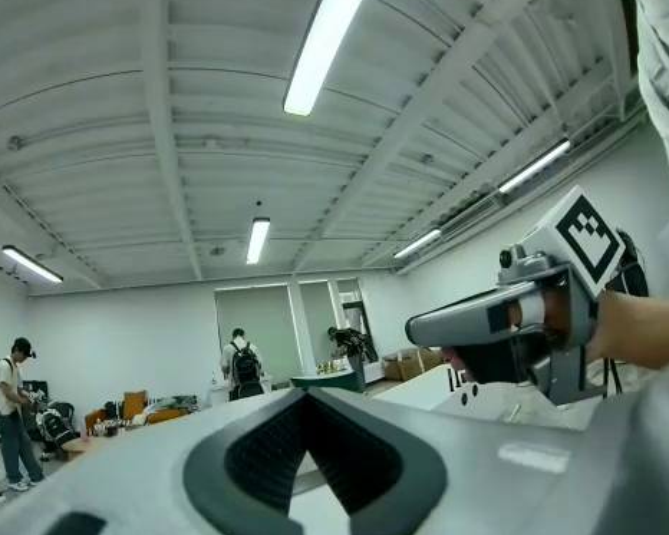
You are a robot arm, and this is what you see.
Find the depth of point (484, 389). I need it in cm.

roughly 171.4 cm

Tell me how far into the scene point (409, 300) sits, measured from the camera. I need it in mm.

roughly 5622 mm

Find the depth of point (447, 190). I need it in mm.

roughly 3222 mm

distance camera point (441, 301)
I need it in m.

roughly 4.942 m

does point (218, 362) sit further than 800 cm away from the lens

nope

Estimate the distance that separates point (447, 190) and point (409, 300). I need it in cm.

roughly 316.3 cm

